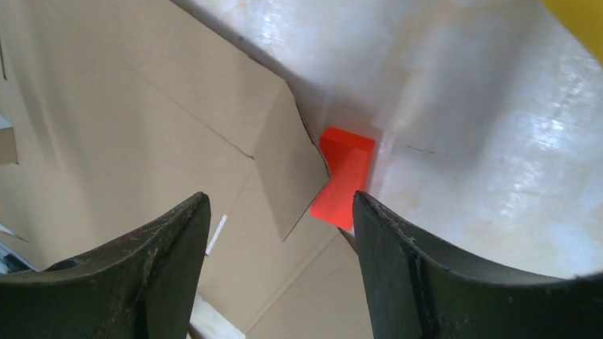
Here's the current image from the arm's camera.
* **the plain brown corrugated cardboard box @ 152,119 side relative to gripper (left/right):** Left
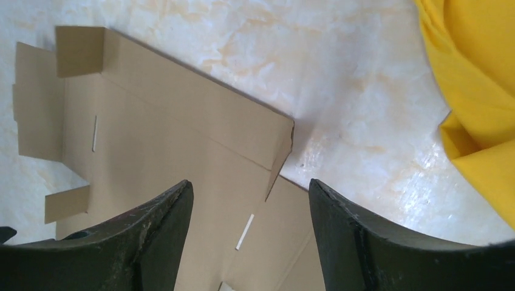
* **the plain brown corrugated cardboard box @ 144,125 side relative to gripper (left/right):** Left
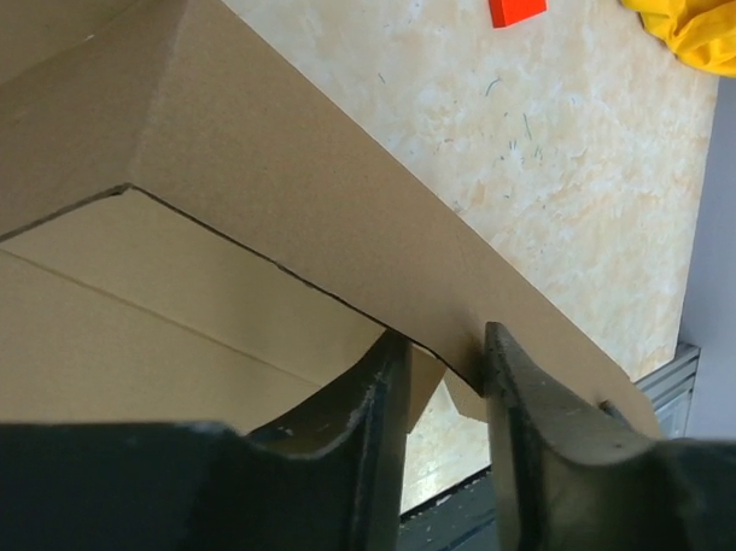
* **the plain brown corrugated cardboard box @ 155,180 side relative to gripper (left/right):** Left
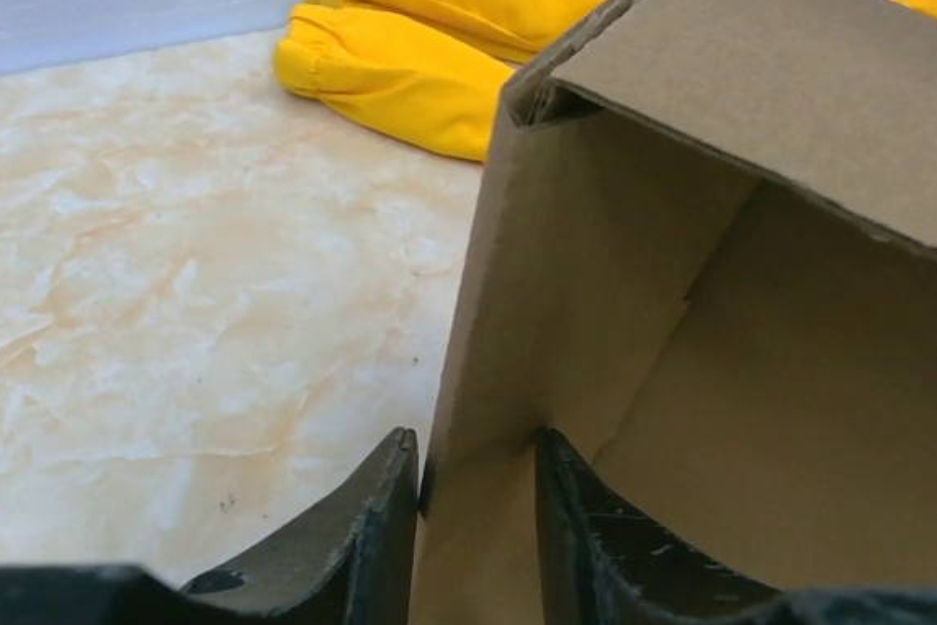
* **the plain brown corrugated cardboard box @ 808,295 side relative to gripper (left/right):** Right
